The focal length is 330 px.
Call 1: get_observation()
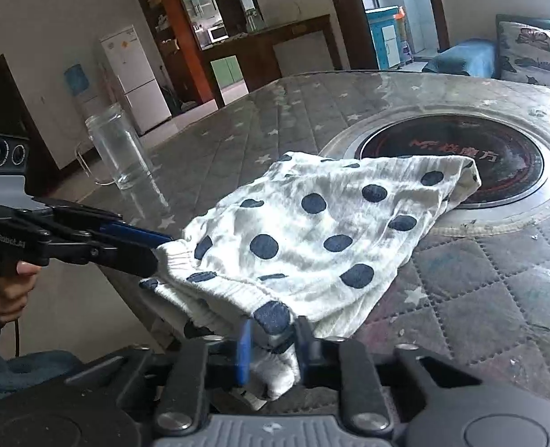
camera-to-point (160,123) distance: 157.5 in
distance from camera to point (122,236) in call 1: 7.8 in
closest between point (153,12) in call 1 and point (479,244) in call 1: point (479,244) in call 1
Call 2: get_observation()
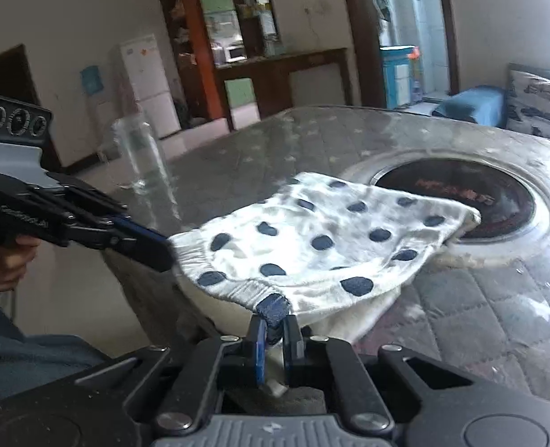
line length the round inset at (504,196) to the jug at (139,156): 23.5 in
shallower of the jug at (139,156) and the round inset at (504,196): the round inset
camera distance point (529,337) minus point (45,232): 1.4 in
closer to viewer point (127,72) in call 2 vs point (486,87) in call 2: point (486,87) in call 2
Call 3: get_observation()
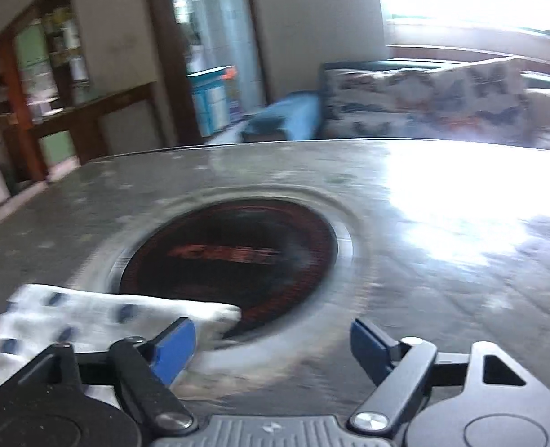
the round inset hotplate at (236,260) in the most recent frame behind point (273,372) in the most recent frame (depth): 4.5 in
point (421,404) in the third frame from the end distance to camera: 2.3 in
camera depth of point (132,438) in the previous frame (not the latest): 1.7 in
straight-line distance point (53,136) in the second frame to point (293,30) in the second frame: 125.6 in
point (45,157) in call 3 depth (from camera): 92.0 in
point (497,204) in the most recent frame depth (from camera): 12.8 in
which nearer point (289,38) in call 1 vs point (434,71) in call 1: point (434,71) in call 1
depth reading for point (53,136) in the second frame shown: 139.2 in
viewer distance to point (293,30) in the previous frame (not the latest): 102.2 in
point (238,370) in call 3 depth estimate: 7.8 in
